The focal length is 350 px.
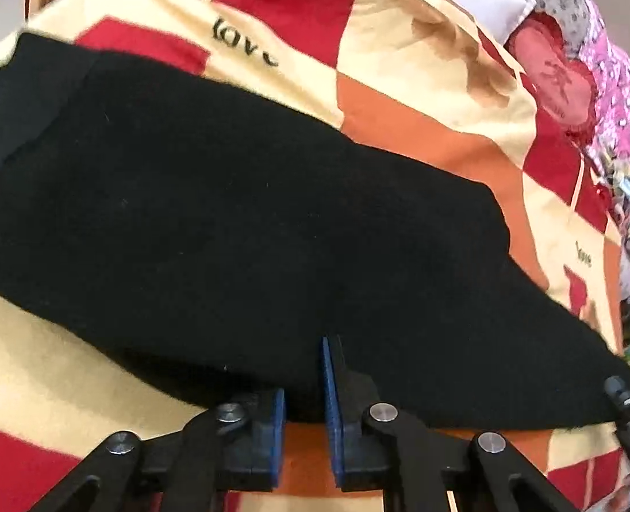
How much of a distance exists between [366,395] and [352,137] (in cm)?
17.8

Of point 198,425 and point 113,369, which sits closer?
point 198,425

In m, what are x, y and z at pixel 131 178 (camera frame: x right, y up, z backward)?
(-0.071, 0.030, -0.123)

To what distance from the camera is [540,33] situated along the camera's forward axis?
0.720 meters

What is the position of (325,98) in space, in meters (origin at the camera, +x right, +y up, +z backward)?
(0.008, 0.109, -0.229)

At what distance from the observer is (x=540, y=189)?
0.373 meters

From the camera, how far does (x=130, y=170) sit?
0.124 meters

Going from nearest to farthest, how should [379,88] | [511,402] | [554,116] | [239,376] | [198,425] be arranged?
[198,425] < [239,376] < [511,402] < [379,88] < [554,116]

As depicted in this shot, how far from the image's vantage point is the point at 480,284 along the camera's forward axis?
21.0 centimetres

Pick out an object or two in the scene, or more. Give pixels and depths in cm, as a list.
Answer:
- checked blanket [422, 128]: 27.9 cm
- black pants [221, 231]: 13.4 cm

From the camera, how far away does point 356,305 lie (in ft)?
0.508

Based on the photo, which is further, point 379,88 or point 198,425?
point 379,88

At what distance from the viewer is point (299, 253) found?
0.485 feet

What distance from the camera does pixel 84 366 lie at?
10.6cm

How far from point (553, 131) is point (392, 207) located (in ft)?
1.144

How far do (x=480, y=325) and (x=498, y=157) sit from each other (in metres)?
0.213

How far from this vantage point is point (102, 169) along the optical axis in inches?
4.60

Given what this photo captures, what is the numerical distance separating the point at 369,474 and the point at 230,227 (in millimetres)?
102
